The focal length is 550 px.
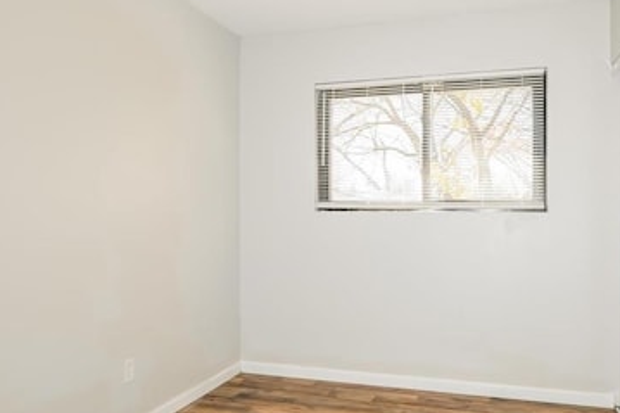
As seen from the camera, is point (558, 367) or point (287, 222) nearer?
point (558, 367)

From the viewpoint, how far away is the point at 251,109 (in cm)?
422

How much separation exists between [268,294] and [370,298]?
0.79 meters

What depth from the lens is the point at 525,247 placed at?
355 centimetres

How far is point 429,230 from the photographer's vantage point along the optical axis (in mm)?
3759

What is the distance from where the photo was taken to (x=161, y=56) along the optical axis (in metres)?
3.27

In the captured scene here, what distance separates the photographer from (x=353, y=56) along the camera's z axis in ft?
13.0

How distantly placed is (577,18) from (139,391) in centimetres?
348

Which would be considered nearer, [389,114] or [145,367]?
[145,367]

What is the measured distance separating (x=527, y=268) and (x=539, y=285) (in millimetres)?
132

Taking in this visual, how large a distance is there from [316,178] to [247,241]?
2.39 feet

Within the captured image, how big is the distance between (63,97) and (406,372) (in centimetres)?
277

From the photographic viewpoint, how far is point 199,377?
3.70 meters

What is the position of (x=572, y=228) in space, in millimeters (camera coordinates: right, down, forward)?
(1678, 143, 3458)

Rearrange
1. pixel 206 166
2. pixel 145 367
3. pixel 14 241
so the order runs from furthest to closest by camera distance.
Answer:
pixel 206 166 → pixel 145 367 → pixel 14 241

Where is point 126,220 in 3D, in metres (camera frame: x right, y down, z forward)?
(-0.98, 0.07, 2.99)

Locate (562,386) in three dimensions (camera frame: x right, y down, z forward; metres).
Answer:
(1.63, 1.16, 3.50)

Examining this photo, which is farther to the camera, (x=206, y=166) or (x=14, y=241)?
(x=206, y=166)

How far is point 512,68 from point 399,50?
77cm

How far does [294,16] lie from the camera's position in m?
3.79

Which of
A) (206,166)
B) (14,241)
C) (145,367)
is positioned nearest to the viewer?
(14,241)

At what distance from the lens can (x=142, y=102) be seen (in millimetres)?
3109

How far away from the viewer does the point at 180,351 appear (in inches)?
137
